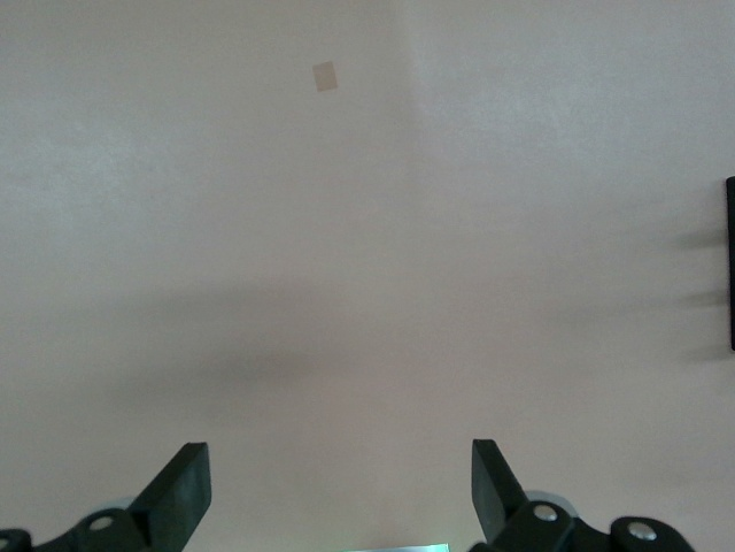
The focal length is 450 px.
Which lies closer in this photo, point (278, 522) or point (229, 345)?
point (229, 345)

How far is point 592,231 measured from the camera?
21.29 inches

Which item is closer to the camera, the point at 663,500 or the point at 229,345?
the point at 229,345

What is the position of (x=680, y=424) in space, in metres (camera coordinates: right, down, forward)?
(0.414, 0.192, 0.590)

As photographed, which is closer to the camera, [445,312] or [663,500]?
[445,312]

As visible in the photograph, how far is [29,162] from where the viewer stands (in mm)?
527

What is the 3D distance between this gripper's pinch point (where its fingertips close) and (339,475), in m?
0.49

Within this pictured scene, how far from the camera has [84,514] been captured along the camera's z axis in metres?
0.62

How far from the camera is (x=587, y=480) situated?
23.87 inches

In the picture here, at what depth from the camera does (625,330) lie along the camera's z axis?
565 millimetres

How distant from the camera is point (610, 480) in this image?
606mm

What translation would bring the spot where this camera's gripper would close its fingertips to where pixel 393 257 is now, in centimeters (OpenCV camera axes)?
(3.8, -9.2, 38.4)

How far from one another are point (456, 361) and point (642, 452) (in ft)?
0.95

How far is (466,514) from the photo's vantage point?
61.7 cm

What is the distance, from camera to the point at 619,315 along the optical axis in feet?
1.84

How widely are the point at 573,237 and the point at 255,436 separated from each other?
0.48 meters

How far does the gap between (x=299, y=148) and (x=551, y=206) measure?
1.017ft

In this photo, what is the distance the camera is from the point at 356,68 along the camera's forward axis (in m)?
0.51

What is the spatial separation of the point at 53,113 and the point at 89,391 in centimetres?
34.9

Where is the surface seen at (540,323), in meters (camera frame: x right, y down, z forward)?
(0.215, 0.054, 0.564)

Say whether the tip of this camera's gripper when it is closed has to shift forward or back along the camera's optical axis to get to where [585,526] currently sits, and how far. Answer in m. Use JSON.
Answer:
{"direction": "back", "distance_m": 0.058}

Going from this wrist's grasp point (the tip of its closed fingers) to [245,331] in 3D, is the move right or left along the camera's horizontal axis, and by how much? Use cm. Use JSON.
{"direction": "left", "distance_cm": 15.0}

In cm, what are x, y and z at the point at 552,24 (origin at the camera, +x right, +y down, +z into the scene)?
(20.5, -28.8, 49.6)

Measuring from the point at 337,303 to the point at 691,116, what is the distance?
473 millimetres

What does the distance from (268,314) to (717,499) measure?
0.66 meters
